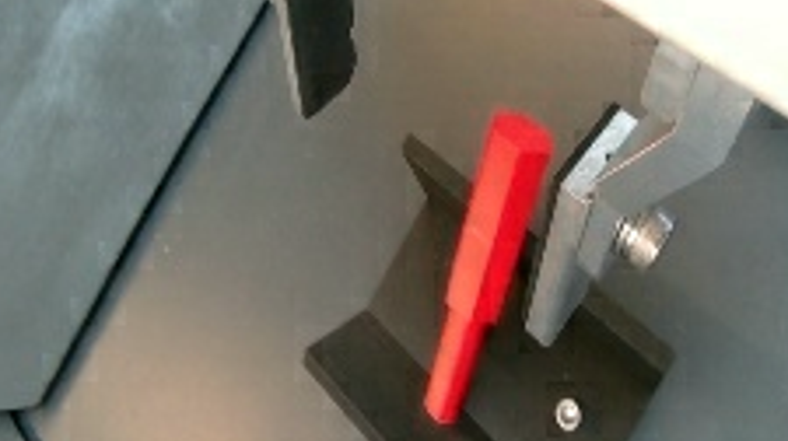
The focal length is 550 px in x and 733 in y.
<question>Ignore everything else; how wide is the red stick? Roughly is fine. Spell it out.</question>
<answer>two centimetres</answer>
<question>How far does the red stick lie from the point of view of this shot? Roughly is fine. Spell it out.</question>
<answer>seventeen centimetres</answer>
